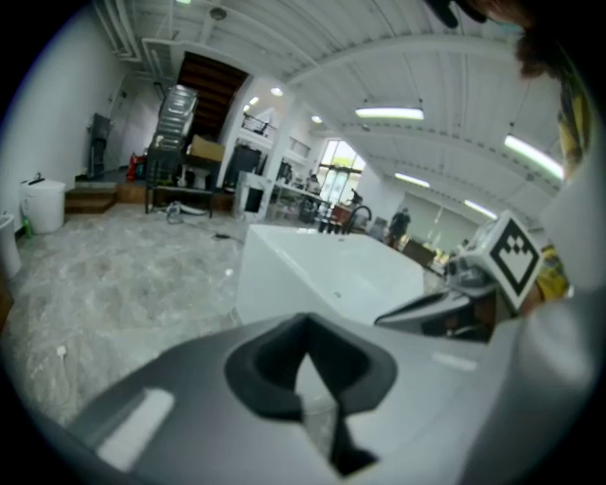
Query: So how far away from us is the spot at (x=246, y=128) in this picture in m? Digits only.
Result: 5.62
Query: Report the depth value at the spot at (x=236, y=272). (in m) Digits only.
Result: 1.10
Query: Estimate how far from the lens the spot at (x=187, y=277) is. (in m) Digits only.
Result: 0.83
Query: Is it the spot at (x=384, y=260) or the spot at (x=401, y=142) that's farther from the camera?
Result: spot at (x=401, y=142)
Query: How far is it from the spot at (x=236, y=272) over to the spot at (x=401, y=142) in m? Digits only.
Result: 4.34
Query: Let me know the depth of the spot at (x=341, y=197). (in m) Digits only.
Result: 6.88
